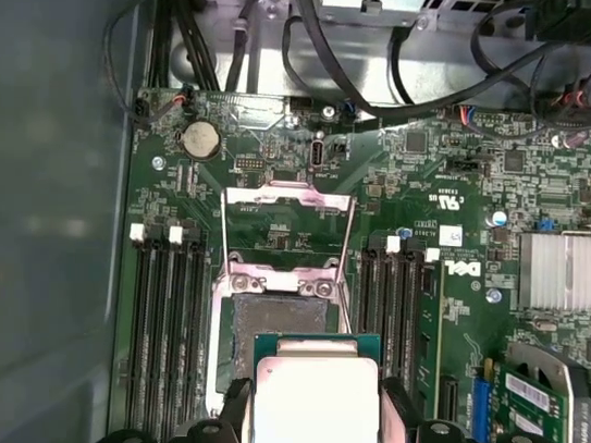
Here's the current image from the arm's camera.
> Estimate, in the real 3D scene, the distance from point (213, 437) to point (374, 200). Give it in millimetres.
170 millimetres
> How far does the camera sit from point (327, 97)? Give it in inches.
10 inches
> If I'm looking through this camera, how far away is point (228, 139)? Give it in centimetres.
25 centimetres
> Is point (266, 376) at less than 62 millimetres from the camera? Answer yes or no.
no
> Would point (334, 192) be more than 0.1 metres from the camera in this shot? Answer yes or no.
yes
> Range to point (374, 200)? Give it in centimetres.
25 centimetres
